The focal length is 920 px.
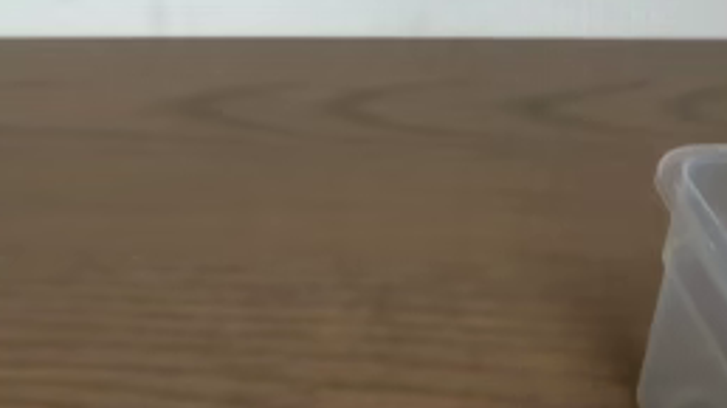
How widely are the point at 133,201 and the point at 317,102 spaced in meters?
0.141

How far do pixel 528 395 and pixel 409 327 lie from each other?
56mm

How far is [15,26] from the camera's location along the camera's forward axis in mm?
592

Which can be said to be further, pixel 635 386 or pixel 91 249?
pixel 91 249

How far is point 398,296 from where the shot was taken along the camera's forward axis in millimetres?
392

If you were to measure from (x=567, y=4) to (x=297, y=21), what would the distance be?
18.0 cm

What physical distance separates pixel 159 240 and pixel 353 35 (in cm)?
25.5

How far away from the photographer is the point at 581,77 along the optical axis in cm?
58.8

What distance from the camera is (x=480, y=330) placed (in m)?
0.378

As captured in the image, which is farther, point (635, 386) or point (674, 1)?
point (674, 1)

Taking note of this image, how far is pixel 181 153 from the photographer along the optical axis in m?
0.483

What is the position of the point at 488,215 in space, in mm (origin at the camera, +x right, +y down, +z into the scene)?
(60, 6, 449)

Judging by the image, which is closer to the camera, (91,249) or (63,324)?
(63,324)

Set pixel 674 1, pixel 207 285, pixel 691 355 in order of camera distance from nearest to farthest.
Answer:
pixel 691 355, pixel 207 285, pixel 674 1

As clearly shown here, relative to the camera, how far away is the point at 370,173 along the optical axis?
1.562ft

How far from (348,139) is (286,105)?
0.053 m

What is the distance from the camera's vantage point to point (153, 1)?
1.939 ft

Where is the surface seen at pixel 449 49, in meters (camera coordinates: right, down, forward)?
(0.056, -0.102, 0.613)

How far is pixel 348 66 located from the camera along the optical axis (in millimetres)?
584

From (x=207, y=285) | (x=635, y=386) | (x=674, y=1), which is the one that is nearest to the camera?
(x=635, y=386)

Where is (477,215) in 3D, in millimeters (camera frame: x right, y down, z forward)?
(55, 6, 448)

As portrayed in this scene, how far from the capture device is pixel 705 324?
277mm

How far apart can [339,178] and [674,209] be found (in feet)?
0.689
